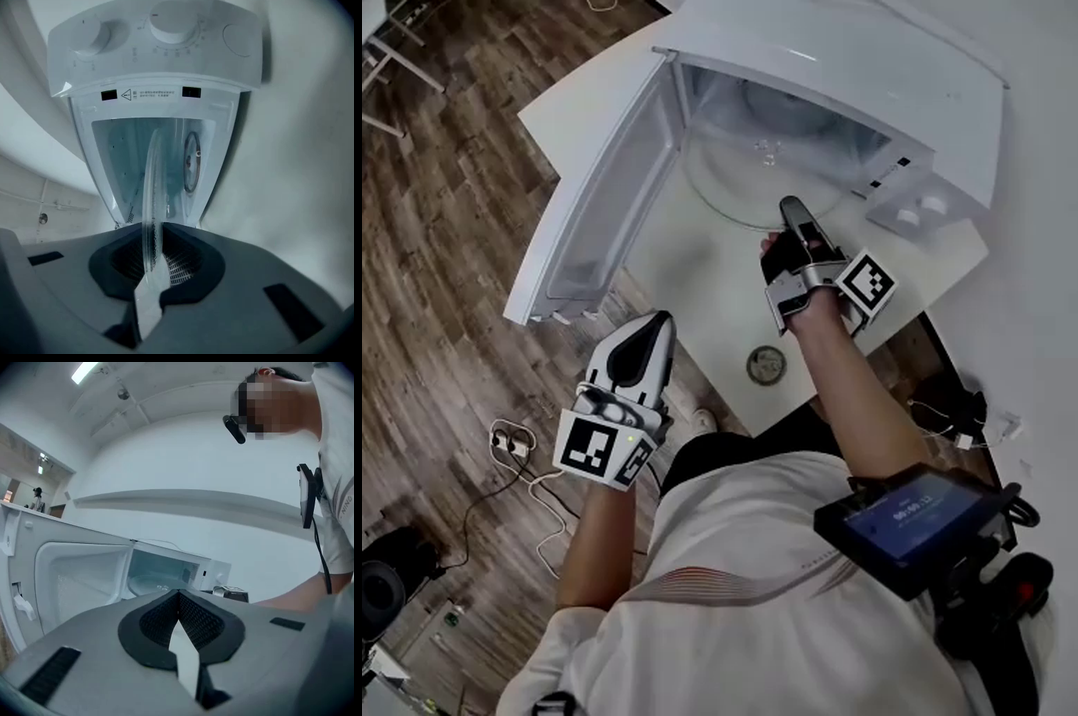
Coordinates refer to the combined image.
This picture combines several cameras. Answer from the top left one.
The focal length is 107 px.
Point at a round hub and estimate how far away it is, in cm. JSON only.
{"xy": [191, 162], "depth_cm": 29.7}
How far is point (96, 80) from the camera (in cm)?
8.8
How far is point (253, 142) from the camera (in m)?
0.113
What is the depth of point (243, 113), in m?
0.123
